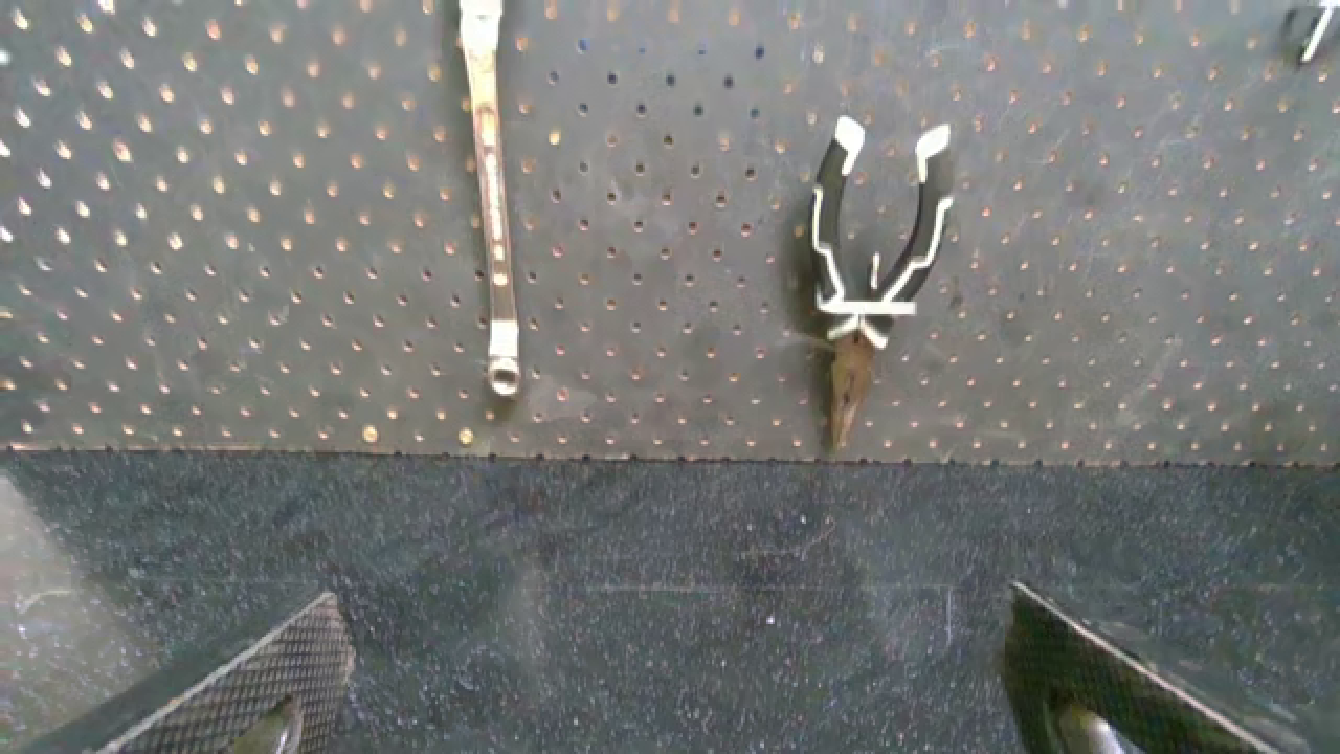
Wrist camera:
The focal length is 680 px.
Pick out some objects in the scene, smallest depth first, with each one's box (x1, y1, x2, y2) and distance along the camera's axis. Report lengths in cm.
1. metal wrench: [461, 0, 521, 398], 27.6 cm
2. metal pegboard: [0, 0, 1340, 463], 32.0 cm
3. needle nose pliers: [810, 117, 953, 448], 34.3 cm

